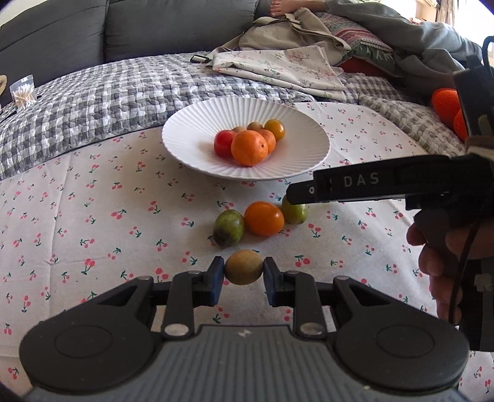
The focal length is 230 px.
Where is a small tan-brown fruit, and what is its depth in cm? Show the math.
Pixel: (243, 271)
Endpoints: (243, 250), (243, 285)
Span in the image = 285 - 250 = 35 px
Actual span: about 2.3 cm
Depth = focal length * actual span / span in the image = 230 * 2.3 / 35 = 15.1 cm
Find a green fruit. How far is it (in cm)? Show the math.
Pixel: (229, 227)
Endpoints: (227, 246), (229, 209)
Span in the image = sqrt((229 - 227)^2 + (246 - 209)^2) = 37 px
Actual span: about 3.3 cm
Depth = focal length * actual span / span in the image = 230 * 3.3 / 37 = 20.5 cm
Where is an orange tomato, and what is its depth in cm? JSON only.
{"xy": [264, 218], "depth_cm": 20.2}
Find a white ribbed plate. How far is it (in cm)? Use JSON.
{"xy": [191, 139], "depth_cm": 28.4}
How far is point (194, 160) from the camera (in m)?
0.241
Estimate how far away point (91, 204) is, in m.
0.228
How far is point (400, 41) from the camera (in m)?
0.456
